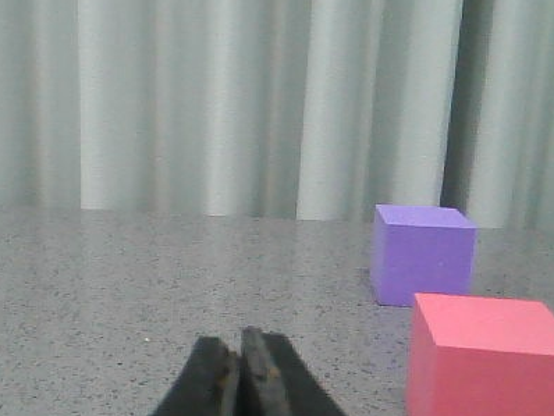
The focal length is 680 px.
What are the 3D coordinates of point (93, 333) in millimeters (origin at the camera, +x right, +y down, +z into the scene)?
(-113, 77, 414)

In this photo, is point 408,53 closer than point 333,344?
No

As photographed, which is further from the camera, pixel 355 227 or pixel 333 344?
pixel 355 227

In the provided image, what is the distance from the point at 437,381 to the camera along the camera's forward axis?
0.934 feet

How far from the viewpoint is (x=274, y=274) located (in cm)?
53.9

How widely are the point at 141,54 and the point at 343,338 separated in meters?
0.41

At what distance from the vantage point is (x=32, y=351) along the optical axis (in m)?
0.39

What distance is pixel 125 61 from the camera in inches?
27.35

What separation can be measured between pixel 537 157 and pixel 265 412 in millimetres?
703

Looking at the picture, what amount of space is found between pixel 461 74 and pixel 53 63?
16.47 inches

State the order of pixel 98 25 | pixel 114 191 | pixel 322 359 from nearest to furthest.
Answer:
pixel 322 359, pixel 98 25, pixel 114 191

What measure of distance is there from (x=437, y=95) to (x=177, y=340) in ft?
1.32

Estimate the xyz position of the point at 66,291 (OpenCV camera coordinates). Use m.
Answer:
(-0.151, 0.060, 0.480)

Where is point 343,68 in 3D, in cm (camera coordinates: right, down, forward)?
(6.5, -13.8, 68.8)

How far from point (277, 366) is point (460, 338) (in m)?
0.20

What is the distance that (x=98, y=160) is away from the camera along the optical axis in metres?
0.71

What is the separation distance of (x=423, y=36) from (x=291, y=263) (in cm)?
27.5

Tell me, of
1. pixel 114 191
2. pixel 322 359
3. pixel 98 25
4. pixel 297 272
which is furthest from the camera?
pixel 114 191

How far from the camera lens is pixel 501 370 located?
0.921ft

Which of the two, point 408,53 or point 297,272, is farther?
point 408,53

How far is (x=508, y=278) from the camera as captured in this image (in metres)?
0.56

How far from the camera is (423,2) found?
2.220 ft

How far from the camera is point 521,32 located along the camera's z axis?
26.60 inches
